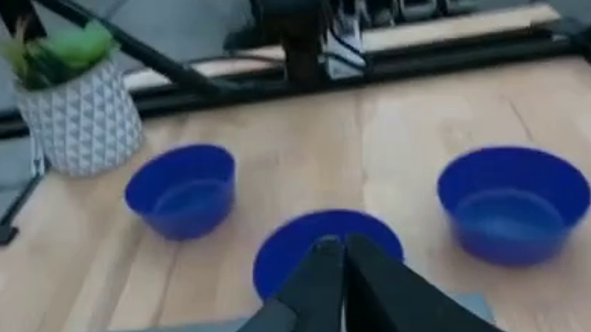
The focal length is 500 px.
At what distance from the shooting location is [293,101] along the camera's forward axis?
693 millimetres

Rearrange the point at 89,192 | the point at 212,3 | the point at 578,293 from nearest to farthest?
1. the point at 578,293
2. the point at 89,192
3. the point at 212,3

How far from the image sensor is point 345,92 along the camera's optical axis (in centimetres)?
68.5

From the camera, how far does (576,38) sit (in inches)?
25.41

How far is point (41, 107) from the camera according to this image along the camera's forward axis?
578mm

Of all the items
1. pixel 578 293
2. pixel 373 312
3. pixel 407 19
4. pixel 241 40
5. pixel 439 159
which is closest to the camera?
pixel 373 312

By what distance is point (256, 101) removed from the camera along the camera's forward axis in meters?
0.712

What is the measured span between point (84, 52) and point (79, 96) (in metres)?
0.054

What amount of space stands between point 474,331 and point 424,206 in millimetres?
424

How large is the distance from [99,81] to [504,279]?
497mm

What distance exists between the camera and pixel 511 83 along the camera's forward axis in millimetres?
623

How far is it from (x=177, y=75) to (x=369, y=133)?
0.291m

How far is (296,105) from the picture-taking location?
684 millimetres

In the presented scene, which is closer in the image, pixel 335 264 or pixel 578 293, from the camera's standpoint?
pixel 335 264

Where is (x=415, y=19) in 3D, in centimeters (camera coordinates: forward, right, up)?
(235.4, 57.2, 70.3)

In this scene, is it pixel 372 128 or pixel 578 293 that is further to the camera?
pixel 372 128

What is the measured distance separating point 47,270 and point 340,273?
51.0cm

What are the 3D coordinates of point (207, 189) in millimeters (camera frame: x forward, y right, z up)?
(554, -99, -27)

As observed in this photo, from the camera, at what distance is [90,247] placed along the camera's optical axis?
52.3cm

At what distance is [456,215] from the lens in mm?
448

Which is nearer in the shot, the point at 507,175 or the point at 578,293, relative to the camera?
the point at 578,293

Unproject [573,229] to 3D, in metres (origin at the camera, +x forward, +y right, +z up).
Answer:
(0.375, 0.213, -0.049)

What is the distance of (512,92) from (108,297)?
0.515 meters
